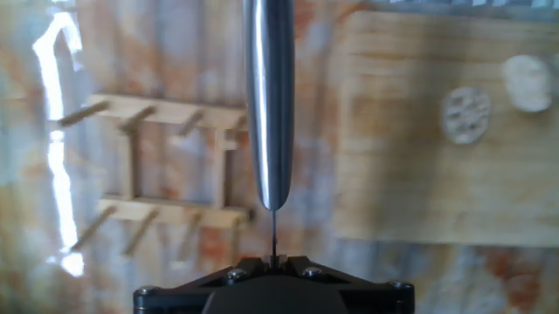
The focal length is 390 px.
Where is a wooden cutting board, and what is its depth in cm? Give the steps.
Pixel: (430, 190)
Edge pixels: (445, 241), (457, 17)
Size in the image = sqrt((457 - 445)**2 + (241 - 17)**2) = 224 px
Actual size ~ 23.3 cm
Depth = focal length * actual size / size in the image = 390 * 23.3 / 224 = 40.6 cm
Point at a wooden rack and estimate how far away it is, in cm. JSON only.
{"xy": [127, 206], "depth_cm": 42.1}
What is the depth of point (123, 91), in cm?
39.4
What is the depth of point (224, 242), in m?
0.450
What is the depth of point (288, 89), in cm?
14.1
